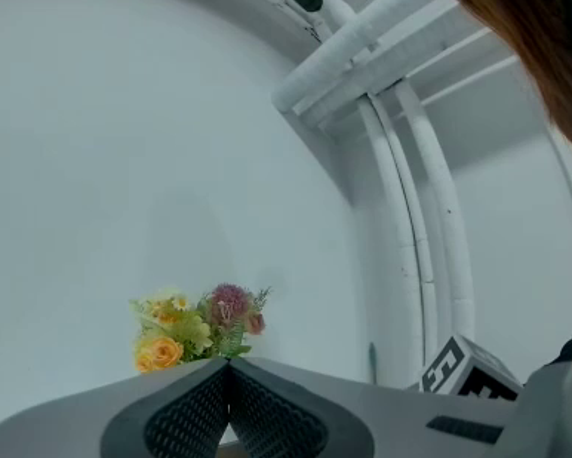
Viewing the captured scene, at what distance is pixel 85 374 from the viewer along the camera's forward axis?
0.945ft

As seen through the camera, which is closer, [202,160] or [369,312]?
[202,160]

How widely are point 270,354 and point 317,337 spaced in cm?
25.3

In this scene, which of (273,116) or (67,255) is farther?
(273,116)

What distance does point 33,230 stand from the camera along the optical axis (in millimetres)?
288

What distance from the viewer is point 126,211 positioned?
46.1 centimetres

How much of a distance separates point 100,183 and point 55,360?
436 mm

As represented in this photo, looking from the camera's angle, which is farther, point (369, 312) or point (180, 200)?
point (369, 312)

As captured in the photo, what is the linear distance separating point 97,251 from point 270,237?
546mm

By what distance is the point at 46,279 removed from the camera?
0.287 meters

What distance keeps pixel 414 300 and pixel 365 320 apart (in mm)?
396

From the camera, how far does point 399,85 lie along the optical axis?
0.978 meters

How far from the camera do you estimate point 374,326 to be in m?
1.131

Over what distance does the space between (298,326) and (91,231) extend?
28.54 inches

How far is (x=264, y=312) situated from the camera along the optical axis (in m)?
0.687

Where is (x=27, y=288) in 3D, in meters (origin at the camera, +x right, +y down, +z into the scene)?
(-0.516, 0.112, 0.251)

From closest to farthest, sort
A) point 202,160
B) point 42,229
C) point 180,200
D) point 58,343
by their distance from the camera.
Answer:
point 58,343, point 42,229, point 180,200, point 202,160

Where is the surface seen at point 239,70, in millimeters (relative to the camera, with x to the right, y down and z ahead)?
(-186, -780, 971)

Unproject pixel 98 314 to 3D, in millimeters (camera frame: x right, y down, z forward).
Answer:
(-399, 186, 350)

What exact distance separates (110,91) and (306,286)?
960 mm

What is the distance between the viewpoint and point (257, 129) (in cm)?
91.2

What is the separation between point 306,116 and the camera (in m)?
1.214

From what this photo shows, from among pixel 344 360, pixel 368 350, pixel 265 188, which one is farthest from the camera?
pixel 368 350
